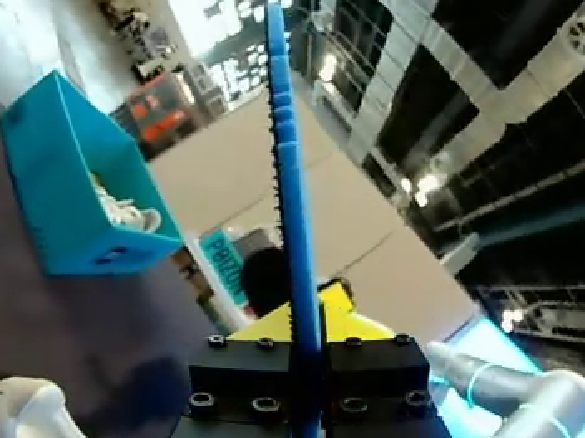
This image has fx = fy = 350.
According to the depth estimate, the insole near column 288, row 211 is 0.1 m from the camera.
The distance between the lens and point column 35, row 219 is 0.4 m.
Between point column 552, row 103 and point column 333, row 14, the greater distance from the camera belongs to point column 333, row 14.
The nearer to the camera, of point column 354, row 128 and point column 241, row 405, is point column 241, row 405.
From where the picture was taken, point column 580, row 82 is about 3.7 m away.
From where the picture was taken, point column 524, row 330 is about 7.3 m away.
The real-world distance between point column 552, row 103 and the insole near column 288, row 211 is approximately 6.2 m.
